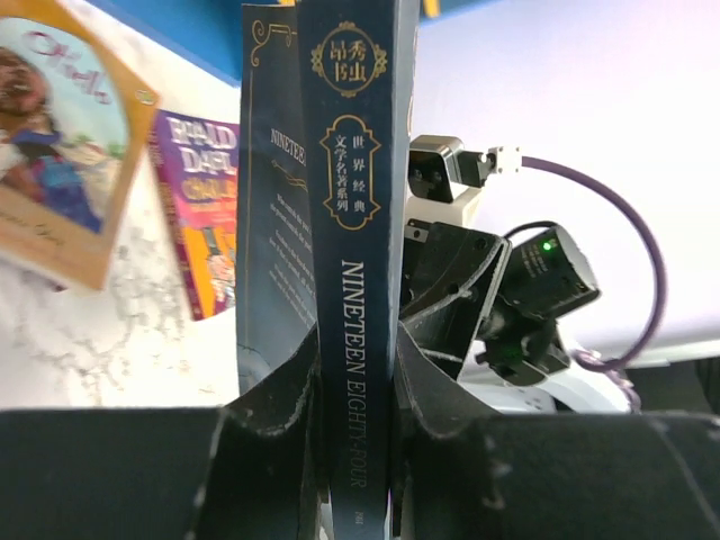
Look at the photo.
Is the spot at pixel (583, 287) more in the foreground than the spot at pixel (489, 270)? No.
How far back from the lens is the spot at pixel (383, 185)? About 72 mm from the camera.
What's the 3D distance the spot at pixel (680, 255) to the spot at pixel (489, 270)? Looks like 655 mm.
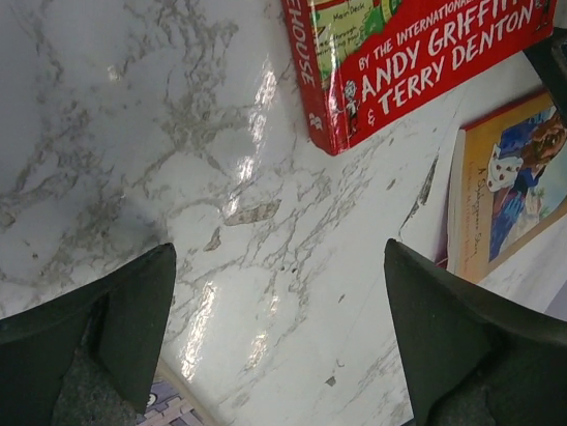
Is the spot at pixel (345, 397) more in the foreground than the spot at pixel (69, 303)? No.
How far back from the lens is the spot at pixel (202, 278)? About 175 mm from the camera.
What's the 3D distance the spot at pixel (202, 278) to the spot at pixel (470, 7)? Looks like 154 mm.
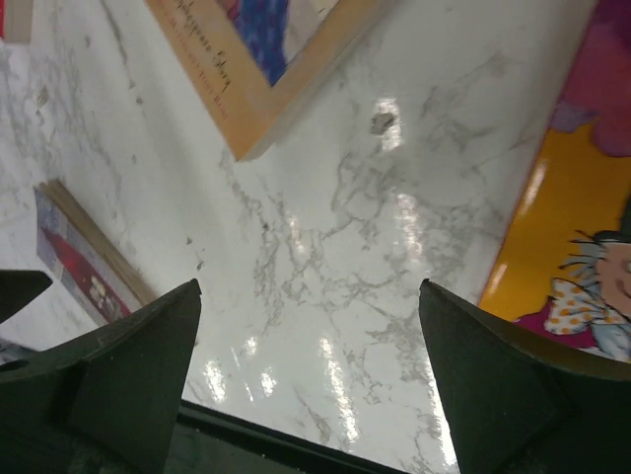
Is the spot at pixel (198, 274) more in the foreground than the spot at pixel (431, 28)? No.
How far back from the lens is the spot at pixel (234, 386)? About 328 mm from the camera.
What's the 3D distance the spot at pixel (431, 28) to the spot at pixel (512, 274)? Looks like 102 mm.
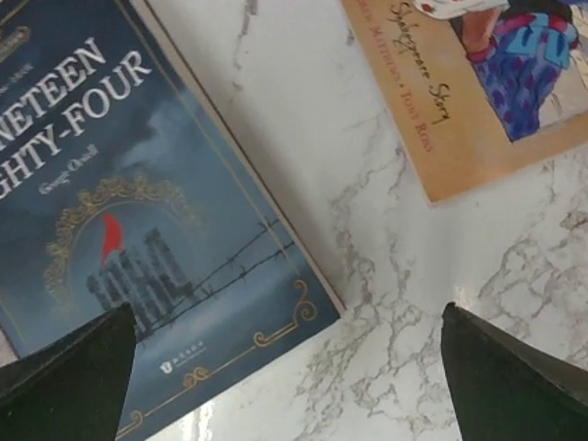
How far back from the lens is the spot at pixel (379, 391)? About 245 mm from the camera.
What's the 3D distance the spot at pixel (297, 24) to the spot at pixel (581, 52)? Looks like 121 mm.
